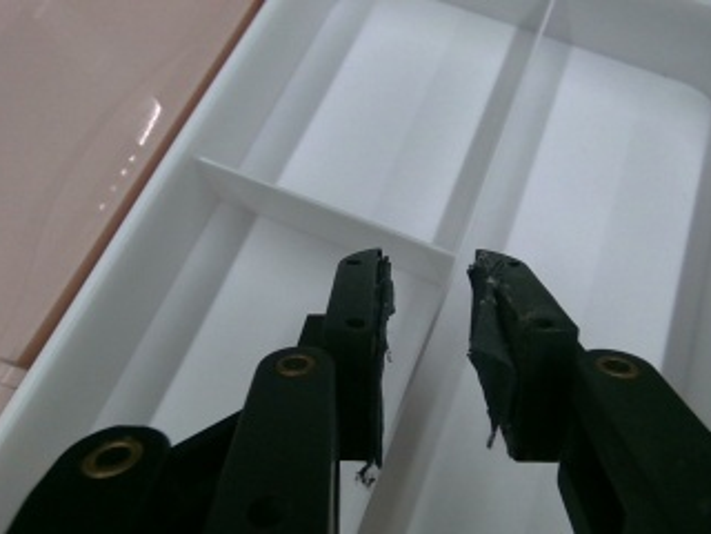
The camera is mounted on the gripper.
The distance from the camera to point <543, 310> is 79 mm.
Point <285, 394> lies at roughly 66 mm from the camera.
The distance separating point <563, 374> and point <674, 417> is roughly 17 mm.
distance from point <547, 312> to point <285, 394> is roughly 44 mm
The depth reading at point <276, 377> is 69 mm.
